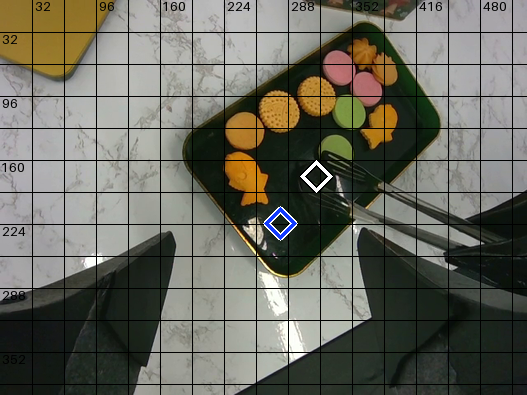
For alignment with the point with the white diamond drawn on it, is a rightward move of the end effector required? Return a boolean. true
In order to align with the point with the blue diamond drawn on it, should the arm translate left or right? right
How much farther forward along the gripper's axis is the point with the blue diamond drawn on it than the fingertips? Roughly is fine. 5in
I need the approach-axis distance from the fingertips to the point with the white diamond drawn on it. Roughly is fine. 7in
